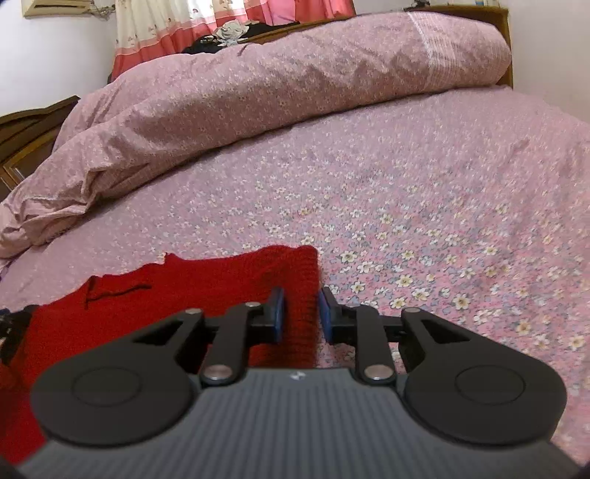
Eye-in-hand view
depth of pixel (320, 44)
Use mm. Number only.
457
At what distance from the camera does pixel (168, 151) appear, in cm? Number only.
46.7
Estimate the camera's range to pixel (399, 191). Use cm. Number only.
25.2
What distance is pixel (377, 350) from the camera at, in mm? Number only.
66
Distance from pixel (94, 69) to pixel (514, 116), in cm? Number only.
282.3
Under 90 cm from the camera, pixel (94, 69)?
no
